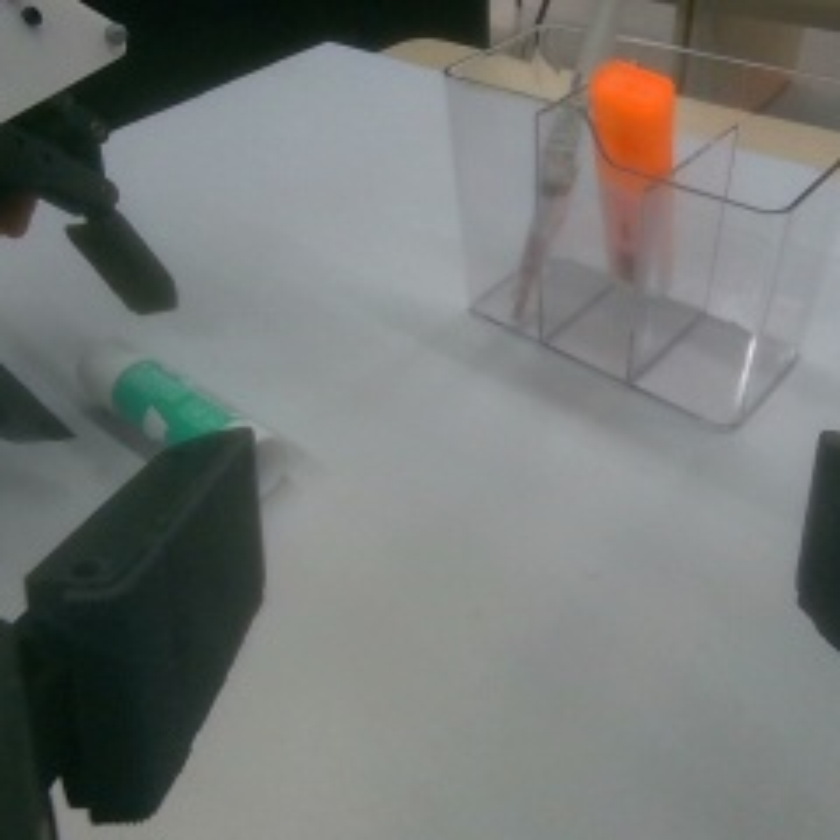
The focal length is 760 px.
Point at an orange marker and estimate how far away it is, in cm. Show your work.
Pixel: (628, 89)
Opposite edges: (631, 64), (631, 281)
Size in the image = 281 - 64 = 217 px
Real size: about 6.7 cm
Depth = focal length * real size / size in the image = 760 * 6.7 / 217 = 23.5 cm
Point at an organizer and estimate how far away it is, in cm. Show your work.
Pixel: (680, 316)
Opposite edges: (461, 188), (825, 262)
Size in the image = sqrt((825 - 461)^2 + (262 - 188)^2) = 371 px
Real size: about 13.0 cm
Depth = focal length * real size / size in the image = 760 * 13.0 / 371 = 26.6 cm
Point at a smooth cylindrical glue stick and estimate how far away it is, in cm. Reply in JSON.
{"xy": [134, 386], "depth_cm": 27.4}
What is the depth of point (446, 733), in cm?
19.9
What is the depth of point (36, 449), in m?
0.288
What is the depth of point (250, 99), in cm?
52.6
